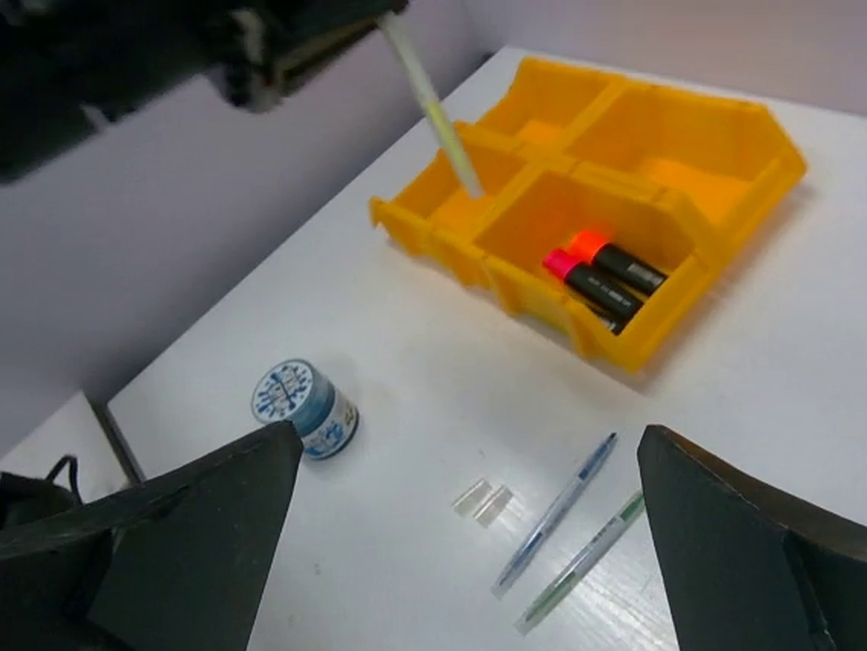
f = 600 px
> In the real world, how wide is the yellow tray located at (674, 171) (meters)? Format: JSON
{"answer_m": 0.246}
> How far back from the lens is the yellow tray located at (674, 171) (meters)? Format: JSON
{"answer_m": 0.579}
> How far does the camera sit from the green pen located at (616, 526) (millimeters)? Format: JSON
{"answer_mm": 408}
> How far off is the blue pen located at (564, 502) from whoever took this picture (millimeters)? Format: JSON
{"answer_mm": 429}
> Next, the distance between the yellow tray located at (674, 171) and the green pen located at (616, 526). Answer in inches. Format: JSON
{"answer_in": 14.0}
